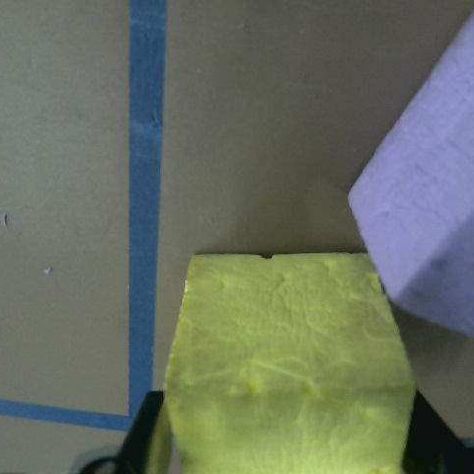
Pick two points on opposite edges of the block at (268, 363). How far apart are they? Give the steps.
Physical span ≈ 5.9 cm
Opposite edges: (169, 363), (408, 363)
Span in the image = 408 - 169 = 239 px
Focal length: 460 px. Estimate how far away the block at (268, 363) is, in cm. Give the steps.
Distance = focal length · physical span / span in the image = 460 · 5.9 / 239 = 11.4 cm
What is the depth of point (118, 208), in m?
0.15
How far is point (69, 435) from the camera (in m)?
0.21
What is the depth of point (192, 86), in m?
0.13
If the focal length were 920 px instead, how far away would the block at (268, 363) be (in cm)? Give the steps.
Distance = focal length · physical span / span in the image = 920 · 5.9 / 239 = 22.7 cm
